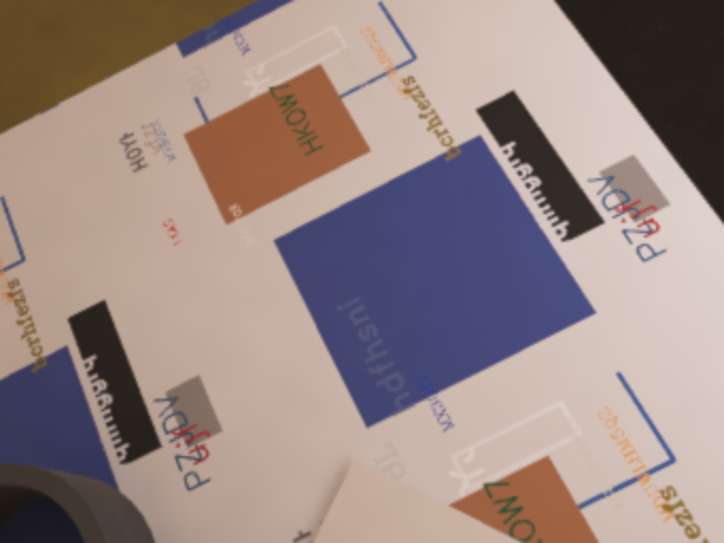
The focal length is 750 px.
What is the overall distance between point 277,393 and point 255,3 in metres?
0.21

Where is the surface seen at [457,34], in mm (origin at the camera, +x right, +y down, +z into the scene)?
(46, -114, 373)

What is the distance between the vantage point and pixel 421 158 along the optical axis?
35.2 cm

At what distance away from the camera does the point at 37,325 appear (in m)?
0.34

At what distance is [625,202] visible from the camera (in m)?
0.33

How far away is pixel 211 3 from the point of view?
1.321 ft

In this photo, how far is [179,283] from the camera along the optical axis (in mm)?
344

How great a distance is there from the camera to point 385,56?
374 millimetres

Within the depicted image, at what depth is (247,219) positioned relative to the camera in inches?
13.84

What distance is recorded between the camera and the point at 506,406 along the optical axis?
1.008 ft

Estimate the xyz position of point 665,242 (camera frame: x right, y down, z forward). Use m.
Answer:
(0.127, -0.012, 0.324)

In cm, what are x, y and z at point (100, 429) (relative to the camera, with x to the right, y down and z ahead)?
(-11.6, 7.0, 32.3)

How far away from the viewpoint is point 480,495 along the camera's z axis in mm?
296
